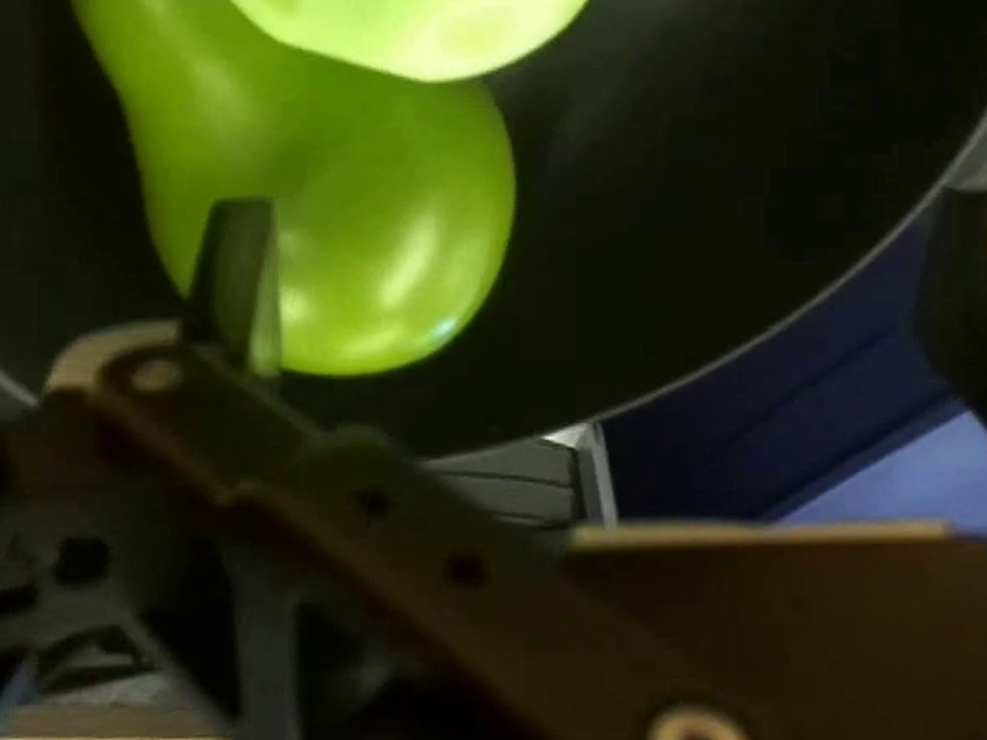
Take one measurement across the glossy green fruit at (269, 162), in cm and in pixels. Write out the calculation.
True size ≈ 7.7 cm
Edge pixels: (92, 48), (483, 301)
Apparent size = √((483 − 92)² + (301 − 48)²) = 466 px
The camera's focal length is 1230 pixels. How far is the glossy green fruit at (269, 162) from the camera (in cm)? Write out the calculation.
Depth = focal length × true size ÷ apparent size = 1230 × 7.7 ÷ 466 = 20.3 cm
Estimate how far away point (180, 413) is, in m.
0.107
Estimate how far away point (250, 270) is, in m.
0.139
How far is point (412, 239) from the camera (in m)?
0.201
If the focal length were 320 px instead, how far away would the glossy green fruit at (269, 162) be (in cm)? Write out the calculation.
Depth = focal length × true size ÷ apparent size = 320 × 7.7 ÷ 466 = 5.3 cm
